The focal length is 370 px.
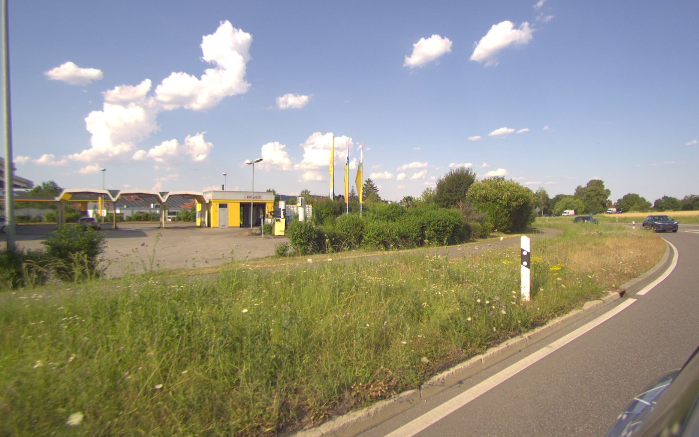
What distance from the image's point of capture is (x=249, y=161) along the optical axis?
30.6 metres

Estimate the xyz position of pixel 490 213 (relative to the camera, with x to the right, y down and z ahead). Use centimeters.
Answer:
(1027, -34, 2729)

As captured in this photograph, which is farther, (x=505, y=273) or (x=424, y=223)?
(x=424, y=223)

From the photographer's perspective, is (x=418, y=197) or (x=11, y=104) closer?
(x=11, y=104)

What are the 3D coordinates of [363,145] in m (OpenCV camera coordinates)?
(1.48, -7.54, 40.10)

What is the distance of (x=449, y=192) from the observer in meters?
61.5

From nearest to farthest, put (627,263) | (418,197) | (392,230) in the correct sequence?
(627,263) < (392,230) < (418,197)

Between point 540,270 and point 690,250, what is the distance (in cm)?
1325

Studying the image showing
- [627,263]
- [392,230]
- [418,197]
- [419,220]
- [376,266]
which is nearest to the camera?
[376,266]

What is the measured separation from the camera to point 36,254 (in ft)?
26.4

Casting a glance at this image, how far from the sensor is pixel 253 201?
47.6 m

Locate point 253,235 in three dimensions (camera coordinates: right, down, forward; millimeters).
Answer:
(-7678, 1267, 29738)

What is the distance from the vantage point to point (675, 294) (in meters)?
7.14

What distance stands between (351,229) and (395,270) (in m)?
8.57

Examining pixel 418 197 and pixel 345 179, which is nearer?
pixel 345 179

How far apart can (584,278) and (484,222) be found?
55.4ft

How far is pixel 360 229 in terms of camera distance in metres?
15.9

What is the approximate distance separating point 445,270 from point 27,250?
891cm

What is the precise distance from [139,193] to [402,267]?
44516 mm

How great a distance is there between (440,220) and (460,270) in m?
11.5

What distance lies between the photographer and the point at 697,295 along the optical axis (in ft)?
23.1

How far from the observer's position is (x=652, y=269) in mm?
9615

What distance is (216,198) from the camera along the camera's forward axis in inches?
1776
